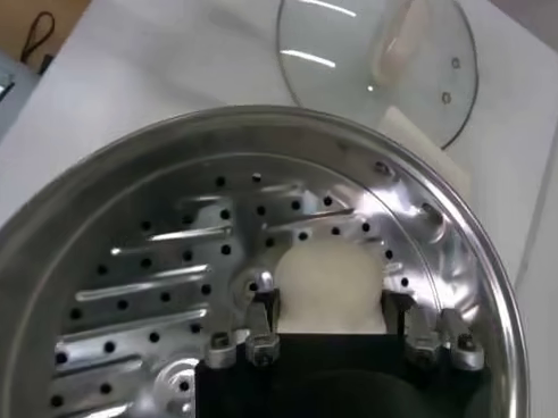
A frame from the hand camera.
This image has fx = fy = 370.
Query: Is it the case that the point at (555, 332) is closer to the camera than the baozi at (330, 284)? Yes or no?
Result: no
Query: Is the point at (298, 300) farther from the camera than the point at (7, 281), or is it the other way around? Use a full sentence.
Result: Ranking the point at (298, 300) and the point at (7, 281) by depth, the farther comes out as the point at (298, 300).
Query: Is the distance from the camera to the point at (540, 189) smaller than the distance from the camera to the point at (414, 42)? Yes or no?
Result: no
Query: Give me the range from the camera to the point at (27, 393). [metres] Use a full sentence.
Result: The point at (27, 393) lies at roughly 0.213 m from the camera.
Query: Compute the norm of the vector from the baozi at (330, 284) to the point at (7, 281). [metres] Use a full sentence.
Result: A string stretched from the baozi at (330, 284) to the point at (7, 281) would measure 0.161 m.
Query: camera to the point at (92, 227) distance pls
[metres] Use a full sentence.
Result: From the lens, the point at (92, 227) is about 0.230 m away.
